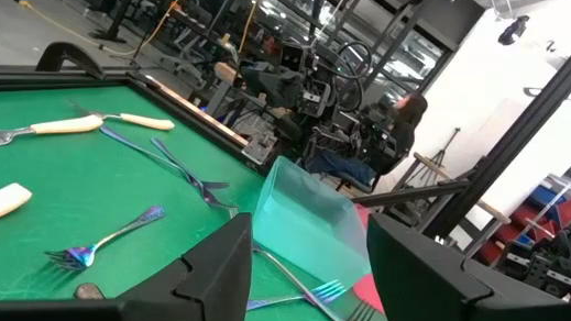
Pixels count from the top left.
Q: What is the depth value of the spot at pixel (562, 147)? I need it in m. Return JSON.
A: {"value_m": 3.86}
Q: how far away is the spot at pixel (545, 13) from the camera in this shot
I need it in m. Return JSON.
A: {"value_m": 4.09}
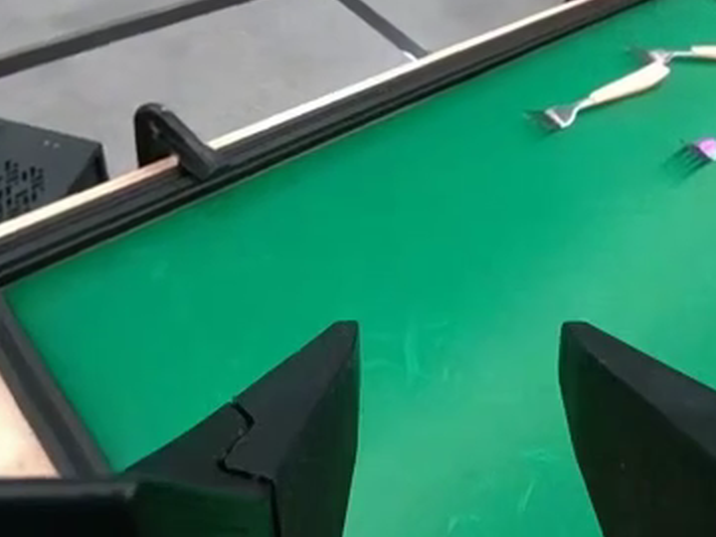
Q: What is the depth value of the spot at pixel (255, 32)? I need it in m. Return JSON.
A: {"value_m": 1.97}
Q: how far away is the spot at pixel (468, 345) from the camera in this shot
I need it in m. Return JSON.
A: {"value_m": 0.41}
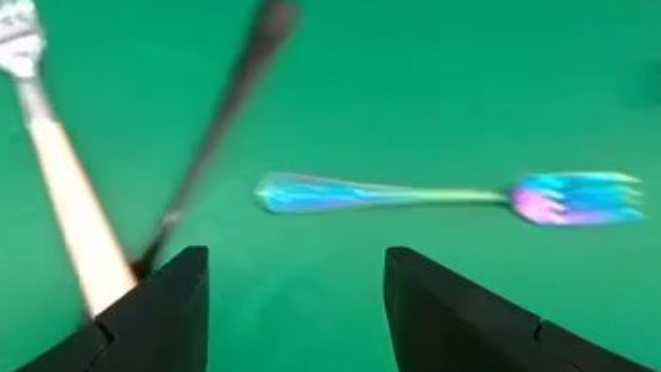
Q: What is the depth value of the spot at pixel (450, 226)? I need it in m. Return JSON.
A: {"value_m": 0.29}
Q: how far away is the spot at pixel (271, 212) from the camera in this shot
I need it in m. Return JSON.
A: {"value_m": 0.26}
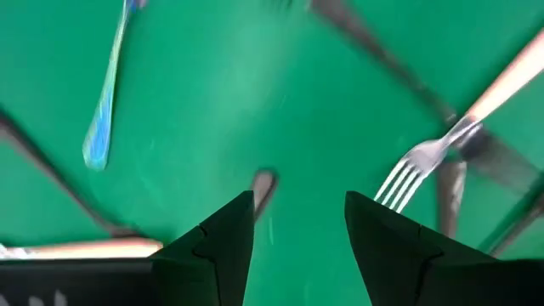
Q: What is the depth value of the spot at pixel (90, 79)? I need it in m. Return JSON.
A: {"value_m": 0.21}
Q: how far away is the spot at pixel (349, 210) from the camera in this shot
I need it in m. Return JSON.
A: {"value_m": 0.10}
